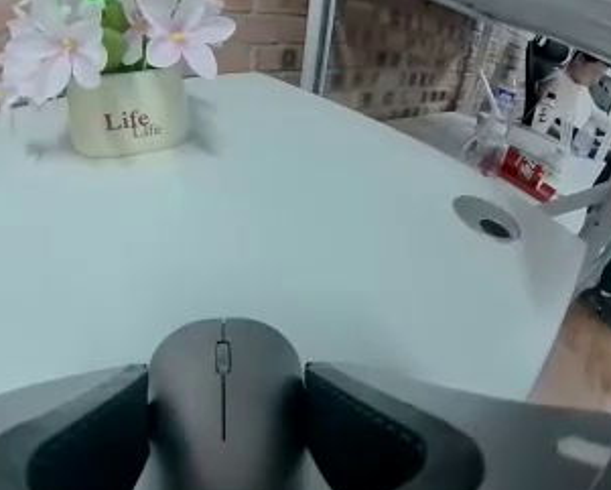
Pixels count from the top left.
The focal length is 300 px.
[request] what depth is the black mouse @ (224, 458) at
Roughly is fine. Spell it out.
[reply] Eight centimetres.
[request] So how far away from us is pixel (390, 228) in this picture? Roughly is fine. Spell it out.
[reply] Twenty-three centimetres.
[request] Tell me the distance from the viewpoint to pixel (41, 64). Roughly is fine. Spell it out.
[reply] Thirteen centimetres.
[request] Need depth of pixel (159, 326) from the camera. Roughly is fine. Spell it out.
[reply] Fourteen centimetres.
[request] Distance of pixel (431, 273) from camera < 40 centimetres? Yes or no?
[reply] Yes.
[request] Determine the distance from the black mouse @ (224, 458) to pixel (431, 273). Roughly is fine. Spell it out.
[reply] Seventeen centimetres.
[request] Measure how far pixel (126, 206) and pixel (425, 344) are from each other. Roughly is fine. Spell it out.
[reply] Twenty-one centimetres.
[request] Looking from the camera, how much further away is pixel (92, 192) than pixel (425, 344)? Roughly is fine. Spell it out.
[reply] Four centimetres.
